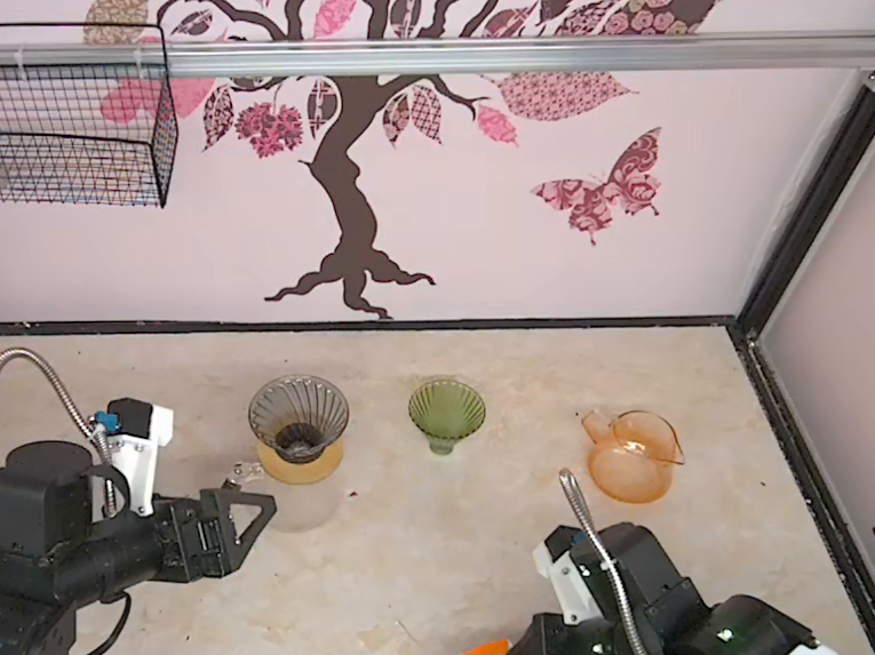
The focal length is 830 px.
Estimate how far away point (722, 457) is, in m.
1.093
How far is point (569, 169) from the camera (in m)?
1.095
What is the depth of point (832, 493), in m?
1.106
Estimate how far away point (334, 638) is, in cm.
93.3
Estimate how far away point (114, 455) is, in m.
0.646
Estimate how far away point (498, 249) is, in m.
1.204
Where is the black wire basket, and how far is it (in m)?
(88, 116), 0.962 m
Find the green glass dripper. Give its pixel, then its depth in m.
(446, 409), 1.075 m
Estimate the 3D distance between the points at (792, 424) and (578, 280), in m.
0.365
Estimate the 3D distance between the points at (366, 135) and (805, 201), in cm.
59.5
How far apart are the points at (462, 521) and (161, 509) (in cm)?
49.8
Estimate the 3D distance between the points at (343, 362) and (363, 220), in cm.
20.2
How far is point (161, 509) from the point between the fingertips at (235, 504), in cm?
10.9
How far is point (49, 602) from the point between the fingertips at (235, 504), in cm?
21.2
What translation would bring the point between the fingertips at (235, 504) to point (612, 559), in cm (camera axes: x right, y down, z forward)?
29.5, 2.8, -11.0
